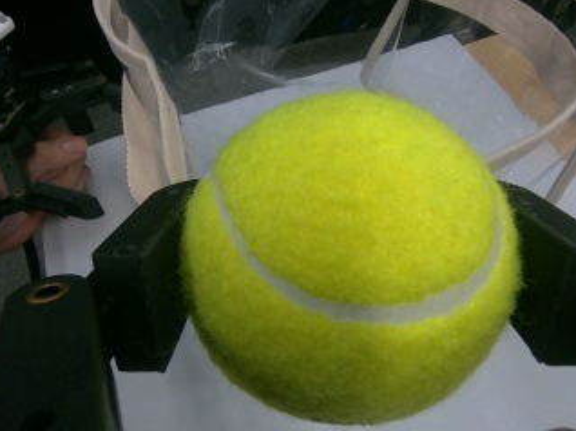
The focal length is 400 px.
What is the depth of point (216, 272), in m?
0.071
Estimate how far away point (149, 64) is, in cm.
16.4
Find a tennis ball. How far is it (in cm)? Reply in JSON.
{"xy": [350, 270], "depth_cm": 6.3}
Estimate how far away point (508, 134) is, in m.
0.388
